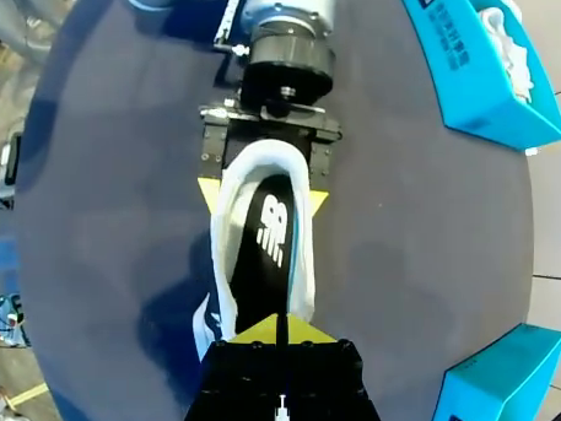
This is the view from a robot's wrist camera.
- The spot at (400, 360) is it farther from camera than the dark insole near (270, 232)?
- Yep.
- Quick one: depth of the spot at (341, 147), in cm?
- 29.9 centimetres.
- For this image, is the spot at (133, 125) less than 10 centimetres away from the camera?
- Nope.
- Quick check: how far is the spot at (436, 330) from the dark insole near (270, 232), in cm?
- 30.2 centimetres.
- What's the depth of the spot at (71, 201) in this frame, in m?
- 0.234 metres.
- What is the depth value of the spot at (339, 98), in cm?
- 30.4 centimetres.
